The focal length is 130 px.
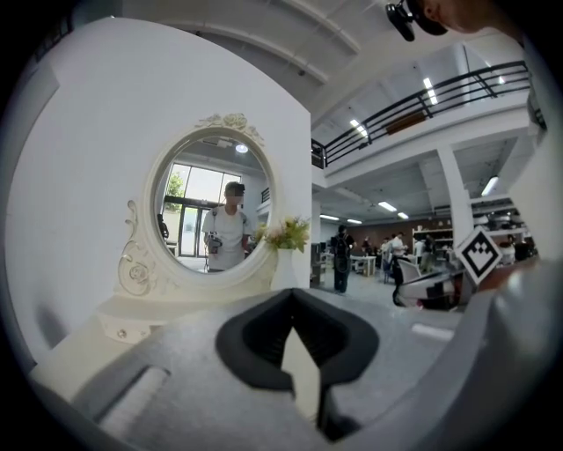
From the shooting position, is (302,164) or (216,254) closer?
(216,254)

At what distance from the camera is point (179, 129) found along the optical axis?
16.44 inches

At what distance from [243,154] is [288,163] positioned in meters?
0.256

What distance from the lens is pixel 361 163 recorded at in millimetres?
2572

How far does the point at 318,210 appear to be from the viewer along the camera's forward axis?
5043 millimetres

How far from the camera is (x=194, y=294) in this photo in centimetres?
43.6

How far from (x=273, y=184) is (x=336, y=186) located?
10.373 feet

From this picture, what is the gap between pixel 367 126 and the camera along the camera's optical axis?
8.564 feet

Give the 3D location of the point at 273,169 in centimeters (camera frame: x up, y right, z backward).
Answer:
(28.1, -6.4, -65.5)

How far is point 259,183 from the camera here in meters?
0.634

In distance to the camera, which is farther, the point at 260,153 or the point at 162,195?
the point at 260,153

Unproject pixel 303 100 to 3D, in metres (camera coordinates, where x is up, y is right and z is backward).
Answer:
(4.901, 0.693, -4.143)

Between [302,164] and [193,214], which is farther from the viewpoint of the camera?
[302,164]

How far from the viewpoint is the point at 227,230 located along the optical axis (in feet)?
1.806

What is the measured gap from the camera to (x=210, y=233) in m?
0.516

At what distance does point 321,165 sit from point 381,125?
6.253 feet

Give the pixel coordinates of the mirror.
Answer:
[211,220]

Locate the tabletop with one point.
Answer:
[79, 352]

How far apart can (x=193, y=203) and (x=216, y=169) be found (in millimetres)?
189
